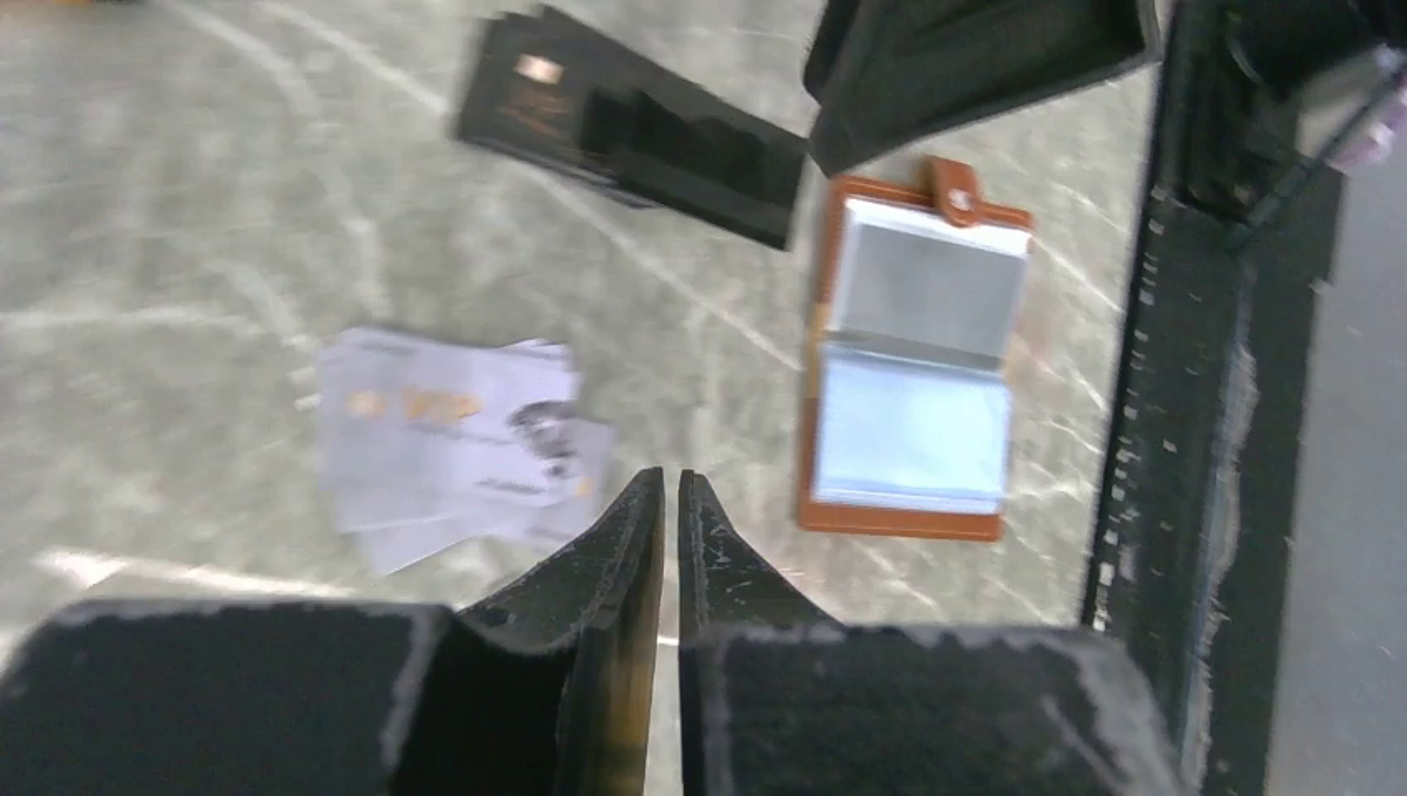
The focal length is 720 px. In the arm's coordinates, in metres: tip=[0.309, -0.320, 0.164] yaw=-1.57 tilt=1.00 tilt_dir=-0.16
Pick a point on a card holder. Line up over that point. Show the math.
Card holder: at (921, 274)
Spot straight below the gripper: (600, 475)
Error right in the image ≈ 0.140 m
Error up in the image ≈ 0.091 m
Image right, in the arm's axes = (cos(yaw), sin(yaw)) = (cos(-1.57), sin(-1.57)) = (0.001, -1.000)
Image up, in the arm's axes = (-sin(yaw), cos(yaw)) = (1.000, 0.001)
Move = error right * image right + error up * image up = 0.140 * (0.001, -1.000) + 0.091 * (1.000, 0.001) = (0.091, -0.140) m
Goal = tip + move = (0.309, -0.320) + (0.091, -0.140) = (0.400, -0.460) m
Distance to move = sqrt(0.091^2 + (-0.140)^2) = 0.167 m
Already lined up (within 0.02 m)? 0.167 >= 0.02, so no
